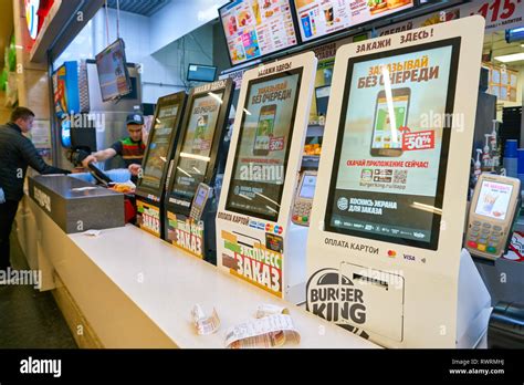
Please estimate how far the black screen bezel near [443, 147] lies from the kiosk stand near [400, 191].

~0.18 metres

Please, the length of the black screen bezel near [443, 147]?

~0.57 metres

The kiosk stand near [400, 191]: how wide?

~0.44 metres

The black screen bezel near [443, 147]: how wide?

~0.32 metres

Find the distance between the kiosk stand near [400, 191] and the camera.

~1.56 metres

